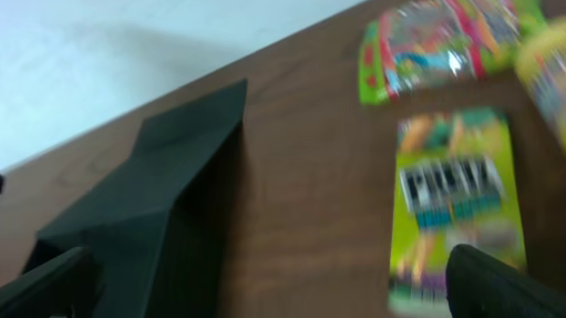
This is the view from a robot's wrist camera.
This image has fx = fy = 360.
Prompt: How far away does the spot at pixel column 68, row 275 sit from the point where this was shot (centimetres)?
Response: The distance between the lens and the spot at pixel column 68, row 275 is 8.2 cm.

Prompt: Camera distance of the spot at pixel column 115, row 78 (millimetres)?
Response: The range from the camera to the spot at pixel column 115, row 78 is 609 mm.

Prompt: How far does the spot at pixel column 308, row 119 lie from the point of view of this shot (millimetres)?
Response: The distance from the camera to the spot at pixel column 308, row 119 is 396 mm.

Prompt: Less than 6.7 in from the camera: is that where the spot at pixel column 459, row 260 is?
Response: Yes.

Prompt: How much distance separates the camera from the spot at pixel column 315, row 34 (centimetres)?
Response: From the viewpoint of this photo, the spot at pixel column 315, row 34 is 47.8 cm away.

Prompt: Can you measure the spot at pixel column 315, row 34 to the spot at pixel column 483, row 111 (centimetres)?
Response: Going straight from the spot at pixel column 315, row 34 to the spot at pixel column 483, row 111 covers 25.9 cm.

